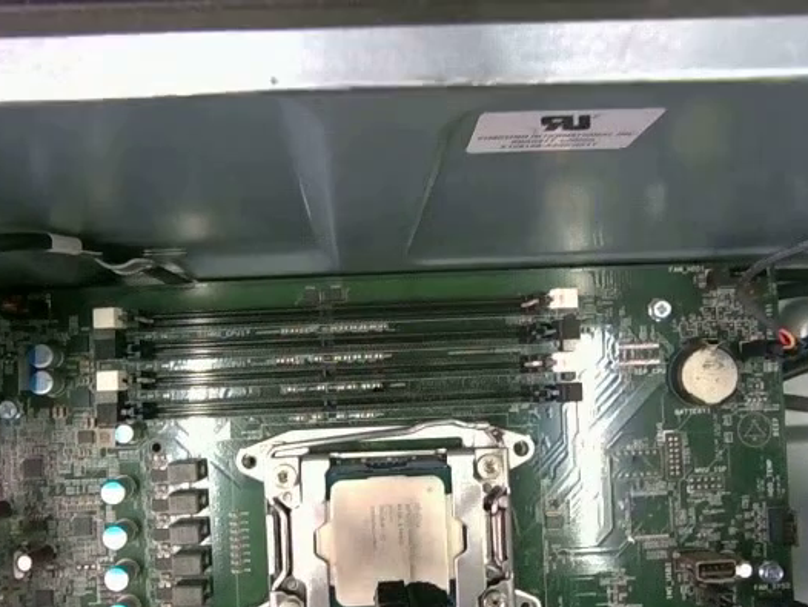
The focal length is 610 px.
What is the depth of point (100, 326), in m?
0.19
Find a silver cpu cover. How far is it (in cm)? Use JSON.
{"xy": [284, 530], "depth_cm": 20.6}
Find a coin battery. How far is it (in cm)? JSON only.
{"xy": [699, 371], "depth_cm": 20.9}
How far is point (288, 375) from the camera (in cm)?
21.1
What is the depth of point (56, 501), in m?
0.21
